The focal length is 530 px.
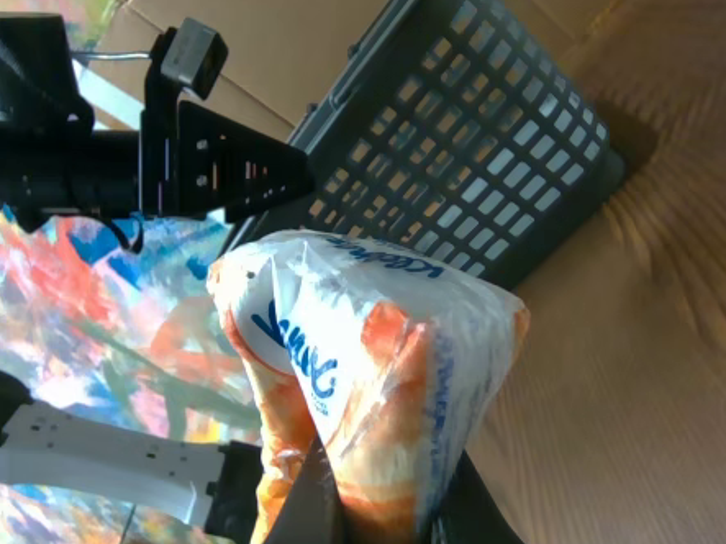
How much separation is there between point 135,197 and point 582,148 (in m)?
0.40

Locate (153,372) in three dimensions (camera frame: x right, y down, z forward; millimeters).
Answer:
(-509, 245, 1292)

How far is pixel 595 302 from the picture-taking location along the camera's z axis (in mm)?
472

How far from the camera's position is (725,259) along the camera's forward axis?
0.38m

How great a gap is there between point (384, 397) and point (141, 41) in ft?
3.23

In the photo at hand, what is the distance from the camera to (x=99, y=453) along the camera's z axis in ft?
1.64

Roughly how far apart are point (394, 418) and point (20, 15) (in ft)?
1.22

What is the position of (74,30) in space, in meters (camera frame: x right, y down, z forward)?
(-0.483, -0.405, 0.891)

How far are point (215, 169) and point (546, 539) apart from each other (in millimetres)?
349

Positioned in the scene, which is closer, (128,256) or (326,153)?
(326,153)

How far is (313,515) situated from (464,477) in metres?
0.02

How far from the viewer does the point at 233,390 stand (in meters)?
1.30

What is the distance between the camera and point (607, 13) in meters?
0.80

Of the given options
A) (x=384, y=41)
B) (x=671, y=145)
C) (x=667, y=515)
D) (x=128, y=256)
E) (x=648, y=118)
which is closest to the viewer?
(x=667, y=515)

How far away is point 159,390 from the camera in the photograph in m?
1.32

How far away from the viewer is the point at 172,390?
4.334ft

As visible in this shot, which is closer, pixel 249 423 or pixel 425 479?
pixel 425 479

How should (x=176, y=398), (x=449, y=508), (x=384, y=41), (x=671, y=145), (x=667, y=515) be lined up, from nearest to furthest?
(x=449, y=508) < (x=667, y=515) < (x=384, y=41) < (x=671, y=145) < (x=176, y=398)

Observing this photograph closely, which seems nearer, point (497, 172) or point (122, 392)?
point (497, 172)

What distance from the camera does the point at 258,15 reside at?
0.85m

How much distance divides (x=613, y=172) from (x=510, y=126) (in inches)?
5.02

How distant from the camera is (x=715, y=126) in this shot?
1.532 ft

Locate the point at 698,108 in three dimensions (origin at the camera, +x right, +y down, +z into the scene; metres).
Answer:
(0.321, -0.156, 0.501)
